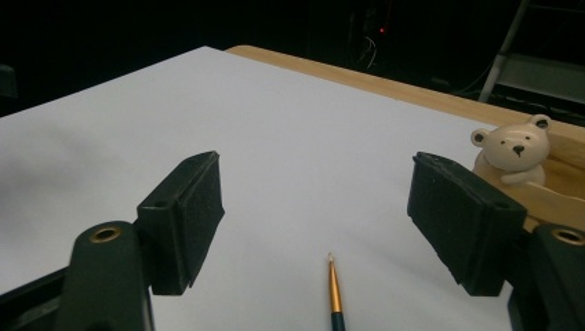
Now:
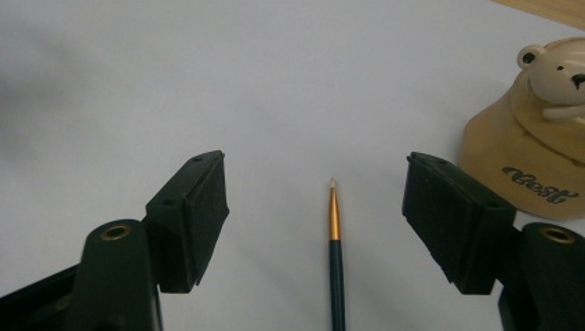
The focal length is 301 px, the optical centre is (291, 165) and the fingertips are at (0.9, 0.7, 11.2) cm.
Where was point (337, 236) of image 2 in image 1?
[338, 308]
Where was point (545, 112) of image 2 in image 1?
[503, 179]
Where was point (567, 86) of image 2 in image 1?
[512, 155]
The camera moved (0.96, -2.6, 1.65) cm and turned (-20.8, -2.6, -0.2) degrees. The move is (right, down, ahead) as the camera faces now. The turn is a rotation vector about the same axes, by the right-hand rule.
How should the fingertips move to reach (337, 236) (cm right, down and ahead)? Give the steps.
In image 1: (338, 308)
Lens distortion: small
With the camera's turn undone = (338, 308) rotated by (20.8, 2.6, 0.2) degrees = (347, 190)
Shift in y = 190 - 236 = -46 px
Pixels from centre = 190 - 165 = 25 px
Depth = (focal length * move down - pixels from centre * move ahead) / shift = (301 * (-2.6) - 25 * 1.65) / (-46) = (-782.6 - 41.25) / (-46) = -823.85 / (-46) = 17.9 cm
Right of the camera = (x - centre x) * depth / focal length = (337 - 291) * 17.9 / 301 = 2.7 cm
Down from the camera = (y - centre y) * depth / focal length = (236 - 165) * 17.9 / 301 = 4.2 cm
From the fingertips = (right, down, depth) - fingertips = (2.7, 4.2, 17.9) - (0.9, 0.7, 11.2) = (1.8, 3.5, 6.7) cm
Would the fingertips close on that exact spot? no
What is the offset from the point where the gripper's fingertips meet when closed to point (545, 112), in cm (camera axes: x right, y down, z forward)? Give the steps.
In image 1: (503, 179)
Lens distortion: small
With the camera's turn undone = (503, 179) rotated by (20.8, 2.6, 0.2) degrees = (536, 66)
Shift in y = 66 - 112 = -46 px
Pixels from centre = 66 - 165 = -99 px
Depth = (focal length * move down - pixels from centre * move ahead) / shift = (301 * (-2.6) - (-99) * 1.65) / (-46) = (-782.6 - (-163.35)) / (-46) = -619.25 / (-46) = 13.5 cm
Right of the camera = (x - centre x) * depth / focal length = (545 - 291) * 13.5 / 301 = 11.4 cm
Down from the camera = (y - centre y) * depth / focal length = (112 - 165) * 13.5 / 301 = -2.4 cm
From the fingertips = (right, down, depth) - fingertips = (11.4, -2.4, 13.5) - (0.9, 0.7, 11.2) = (10.5, -3.1, 2.3) cm
Would the fingertips close on that exact spot? no
